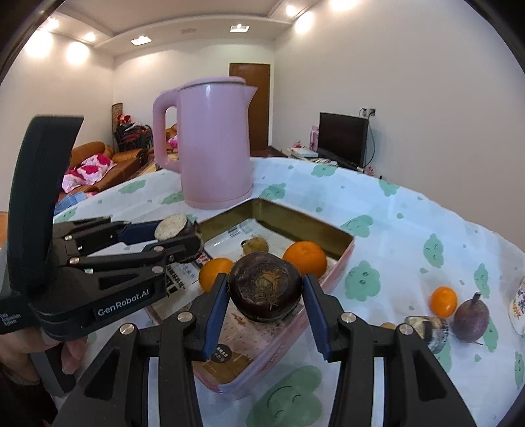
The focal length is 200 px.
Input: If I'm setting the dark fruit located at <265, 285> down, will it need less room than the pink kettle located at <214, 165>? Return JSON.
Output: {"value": "yes"}
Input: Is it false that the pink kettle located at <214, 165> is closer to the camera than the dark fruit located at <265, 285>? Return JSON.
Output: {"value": "yes"}
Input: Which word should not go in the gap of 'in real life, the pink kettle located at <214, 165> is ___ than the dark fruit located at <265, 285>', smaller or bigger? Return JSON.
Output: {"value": "smaller"}
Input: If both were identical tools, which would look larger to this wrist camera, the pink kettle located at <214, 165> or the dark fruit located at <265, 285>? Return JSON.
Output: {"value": "the dark fruit"}
